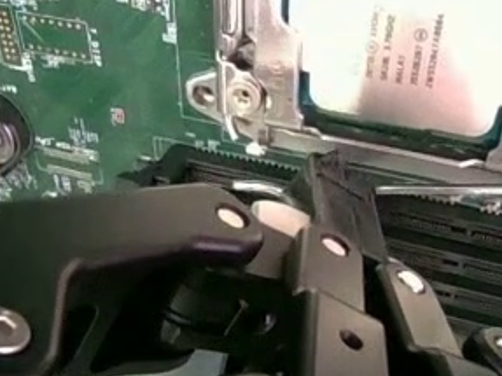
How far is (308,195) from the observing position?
137 mm

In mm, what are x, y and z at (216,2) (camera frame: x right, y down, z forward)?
(-7, -38, 148)

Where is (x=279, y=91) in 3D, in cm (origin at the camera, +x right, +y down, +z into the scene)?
(0.6, -2.1, 15.1)

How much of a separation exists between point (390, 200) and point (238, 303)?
66 mm

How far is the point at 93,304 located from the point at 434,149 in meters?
0.08

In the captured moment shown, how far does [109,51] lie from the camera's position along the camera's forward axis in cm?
17.2

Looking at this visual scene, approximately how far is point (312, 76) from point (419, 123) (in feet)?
0.08

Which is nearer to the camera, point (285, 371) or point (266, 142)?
point (285, 371)

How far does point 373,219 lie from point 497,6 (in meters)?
0.05

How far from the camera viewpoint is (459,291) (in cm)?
17.0

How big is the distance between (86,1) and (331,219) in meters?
0.08

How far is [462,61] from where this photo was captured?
0.433ft

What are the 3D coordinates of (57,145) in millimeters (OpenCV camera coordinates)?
(-54, -11, 197)

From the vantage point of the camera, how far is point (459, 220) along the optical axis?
0.16 metres

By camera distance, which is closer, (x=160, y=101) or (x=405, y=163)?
(x=405, y=163)

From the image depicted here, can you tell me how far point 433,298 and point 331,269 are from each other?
0.084 ft

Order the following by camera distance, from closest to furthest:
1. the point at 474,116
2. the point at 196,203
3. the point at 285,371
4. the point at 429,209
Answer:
the point at 285,371, the point at 196,203, the point at 474,116, the point at 429,209

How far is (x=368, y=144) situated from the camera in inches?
5.98

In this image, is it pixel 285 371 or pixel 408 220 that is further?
pixel 408 220

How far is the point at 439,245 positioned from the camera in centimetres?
16.5

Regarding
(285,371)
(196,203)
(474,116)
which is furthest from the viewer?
(474,116)

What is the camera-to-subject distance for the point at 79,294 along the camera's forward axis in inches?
3.52

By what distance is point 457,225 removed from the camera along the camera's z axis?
0.526ft
